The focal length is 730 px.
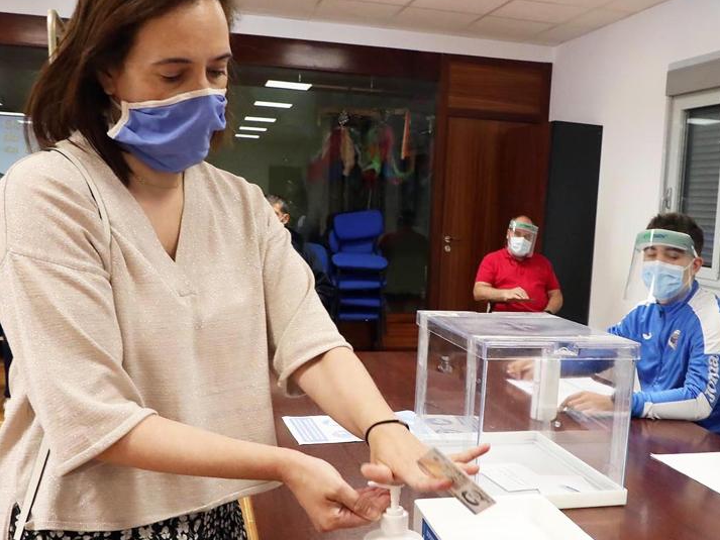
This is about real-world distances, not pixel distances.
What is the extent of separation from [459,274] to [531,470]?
5.04m

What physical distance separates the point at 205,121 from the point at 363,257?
206 inches

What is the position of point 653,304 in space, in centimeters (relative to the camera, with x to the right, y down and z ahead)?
(91, 11, 217)

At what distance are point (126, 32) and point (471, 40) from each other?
5859mm

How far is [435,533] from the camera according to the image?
1.03m

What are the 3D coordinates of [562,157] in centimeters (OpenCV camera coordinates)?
(159, -88, 554)

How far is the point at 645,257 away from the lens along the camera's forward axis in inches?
81.8

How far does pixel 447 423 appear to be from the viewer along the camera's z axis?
1.63 m

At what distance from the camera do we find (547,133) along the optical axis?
5.59m

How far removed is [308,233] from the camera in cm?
642

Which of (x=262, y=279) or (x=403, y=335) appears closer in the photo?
(x=262, y=279)

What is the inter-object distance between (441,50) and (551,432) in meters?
5.23

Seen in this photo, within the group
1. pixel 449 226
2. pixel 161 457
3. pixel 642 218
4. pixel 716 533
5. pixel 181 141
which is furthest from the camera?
pixel 449 226

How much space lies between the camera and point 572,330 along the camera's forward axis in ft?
5.01

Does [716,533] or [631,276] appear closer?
[716,533]

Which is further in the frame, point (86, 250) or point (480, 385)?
point (480, 385)

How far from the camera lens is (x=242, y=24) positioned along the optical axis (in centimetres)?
614

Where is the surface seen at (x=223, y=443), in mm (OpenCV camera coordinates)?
(-142, 183, 796)

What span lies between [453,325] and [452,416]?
0.21 metres

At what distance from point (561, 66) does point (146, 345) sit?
6081mm

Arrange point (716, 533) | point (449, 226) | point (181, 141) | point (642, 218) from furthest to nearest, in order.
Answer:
point (449, 226) > point (642, 218) > point (716, 533) > point (181, 141)

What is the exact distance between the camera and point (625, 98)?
5.28 metres

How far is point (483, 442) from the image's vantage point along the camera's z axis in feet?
4.91
